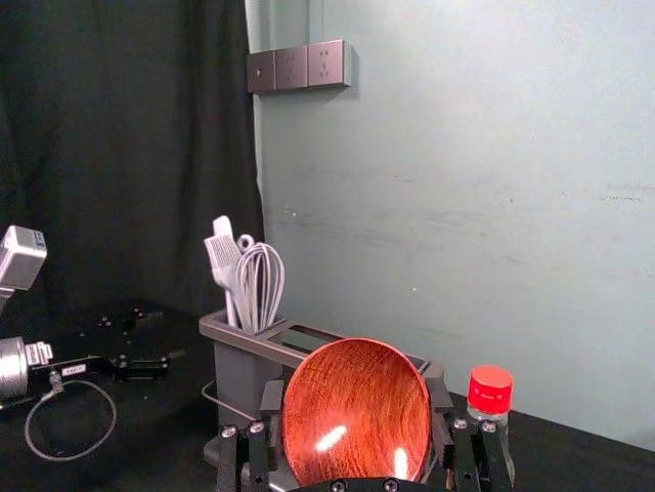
Q: Give me the direct distance from the surface at x=322, y=388 to the surface at x=454, y=68.
A. 74.1 cm B. 157.5 cm C. 34.9 cm
A: A. 74.1 cm
Q: camera to the surface at x=174, y=272 distance pls
A. 205.4 cm B. 21.3 cm C. 45.4 cm D. 96.6 cm
A: D. 96.6 cm
Q: depth of the surface at x=322, y=388
A. 16.3 cm B. 5.0 cm C. 2.7 cm D. 9.0 cm
A: A. 16.3 cm
Q: how far away is the surface at x=72, y=440 from the camera in this shot
A. 44.5 cm B. 67.0 cm
A: A. 44.5 cm
Q: Measure how far the surface at x=72, y=440 and the surface at x=639, y=251 are from each other.
A. 238.8 cm B. 142.1 cm C. 84.6 cm
A: C. 84.6 cm
